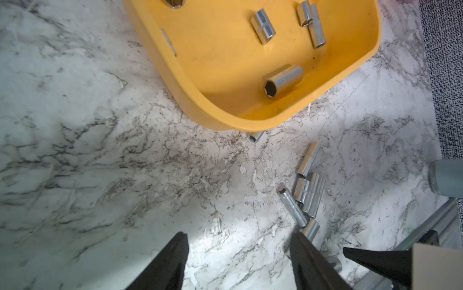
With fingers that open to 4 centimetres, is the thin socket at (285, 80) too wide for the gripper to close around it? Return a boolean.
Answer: False
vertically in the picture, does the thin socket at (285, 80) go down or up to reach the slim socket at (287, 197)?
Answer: Down
